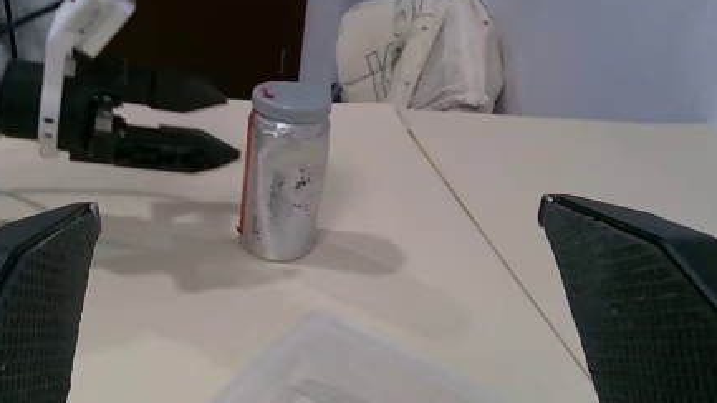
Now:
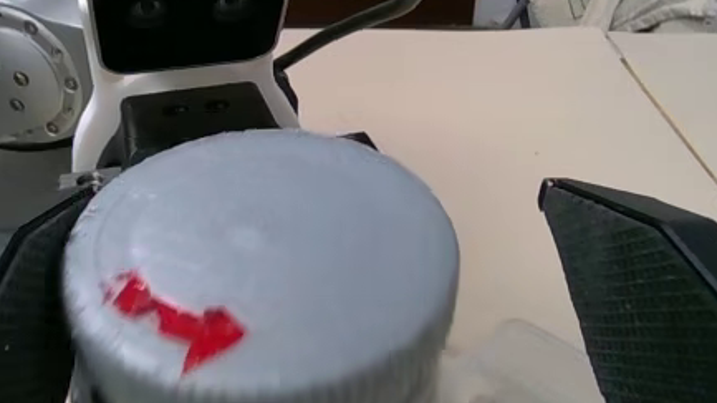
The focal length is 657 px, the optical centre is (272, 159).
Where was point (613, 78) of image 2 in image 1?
[402, 144]
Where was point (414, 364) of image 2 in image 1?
moved
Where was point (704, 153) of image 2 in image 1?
[469, 202]
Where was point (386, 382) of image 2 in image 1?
moved
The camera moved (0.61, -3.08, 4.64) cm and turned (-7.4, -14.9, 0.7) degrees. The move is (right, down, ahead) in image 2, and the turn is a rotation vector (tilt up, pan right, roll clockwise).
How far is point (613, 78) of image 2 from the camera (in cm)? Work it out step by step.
Same point in image 1: (402, 144)
Lens distortion: small
With the camera's turn undone = (402, 144) rotated by (7.4, 14.9, -0.7) degrees = (596, 50)
Shift in y = 50 - 78 = -28 px
Pixels from centre = 50 - 159 = -109 px
Depth = (focal length * move down - pixels from centre * move ahead) / shift = (657 * (-3.08) - (-109) * 4.64) / (-28) = (-2023.56 - (-505.76)) / (-28) = -1517.8 / (-28) = 54.2 cm
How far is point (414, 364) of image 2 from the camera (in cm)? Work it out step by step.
Same point in image 1: it moved, so can't triangulate
Depth ≈ 6.8 cm
